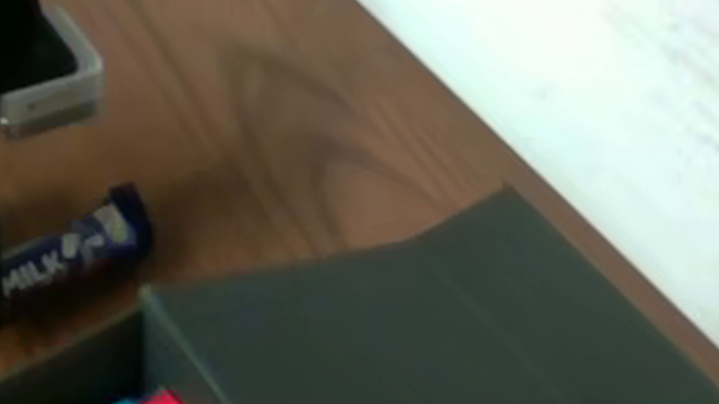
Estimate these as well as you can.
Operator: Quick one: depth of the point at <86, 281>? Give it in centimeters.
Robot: Somewhere near 42.2 cm.
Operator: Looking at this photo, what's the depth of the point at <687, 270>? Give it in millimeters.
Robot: I'd estimate 479 mm.
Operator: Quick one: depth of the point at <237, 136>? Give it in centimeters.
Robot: Estimated at 51.0 cm.
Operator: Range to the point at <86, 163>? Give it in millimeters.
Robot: It's roughly 477 mm from the lens.
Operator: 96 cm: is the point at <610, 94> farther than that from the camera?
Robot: no
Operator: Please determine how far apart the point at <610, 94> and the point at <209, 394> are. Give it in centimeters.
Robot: It comes to 27.9 cm.
